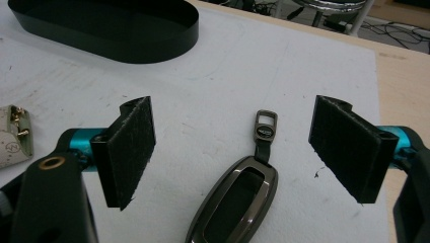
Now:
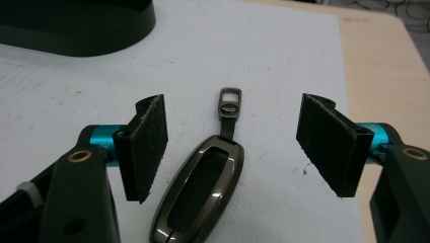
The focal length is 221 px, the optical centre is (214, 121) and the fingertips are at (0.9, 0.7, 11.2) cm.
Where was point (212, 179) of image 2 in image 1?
[246, 198]
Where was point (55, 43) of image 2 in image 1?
[107, 48]
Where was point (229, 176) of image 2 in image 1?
[264, 198]
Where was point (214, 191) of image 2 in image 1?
[249, 211]
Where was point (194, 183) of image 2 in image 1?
[229, 200]
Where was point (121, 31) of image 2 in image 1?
[167, 44]
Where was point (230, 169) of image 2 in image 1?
[265, 192]
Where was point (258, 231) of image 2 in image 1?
out of view
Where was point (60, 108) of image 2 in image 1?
[107, 109]
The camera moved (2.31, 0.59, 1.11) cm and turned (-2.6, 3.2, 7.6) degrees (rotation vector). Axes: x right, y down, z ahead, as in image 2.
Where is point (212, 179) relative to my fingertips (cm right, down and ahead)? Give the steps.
Match in image 1: (246, 198)
Lens distortion: small
With the camera's turn undone = (246, 198) rotated by (2.6, -3.2, -7.6) degrees = (242, 182)
Disparity in x = 242 - 212 = 30 px
Pixels from centre = 242 - 214 = 28 px
Depth = (focal length * move right - pixels from centre * move ahead) / disparity = (221 * 2.31 - 28 * 1.11) / 30 = (510.51 - 31.08) / 30 = 479.43 / 30 = 16.0 cm
Right of the camera = (x - centre x) * depth / focal length = (212 - 214) * 16.0 / 221 = -0.1 cm
Down from the camera = (y - centre y) * depth / focal length = (179 - 121) * 16.0 / 221 = 4.2 cm
Offset = (right, down, depth) - fingertips = (-0.1, 4.2, 16.0) - (0.9, 0.7, 11.2) = (-1.0, 3.5, 4.8) cm
Is that point where the fingertips would close? no
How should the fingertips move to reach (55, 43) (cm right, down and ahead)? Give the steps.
Match in image 1: (107, 48)
Lens distortion: small
With the camera's turn undone = (107, 48) rotated by (2.6, -3.2, -7.6) degrees = (80, 51)
Disparity in x = 80 - 55 = 25 px
Pixels from centre = 80 - 214 = -134 px
Depth = (focal length * move right - pixels from centre * move ahead) / disparity = (221 * 2.31 - (-134) * 1.11) / 25 = (510.51 - (-148.74)) / 25 = 659.25 / 25 = 26.4 cm
Right of the camera ≈ -19.2 cm
Down from the camera ≈ -9.5 cm
Offset = (right, down, depth) - fingertips = (-19.2, -9.5, 26.4) - (0.9, 0.7, 11.2) = (-20.1, -10.2, 15.2) cm
Is that point where the fingertips would close? no
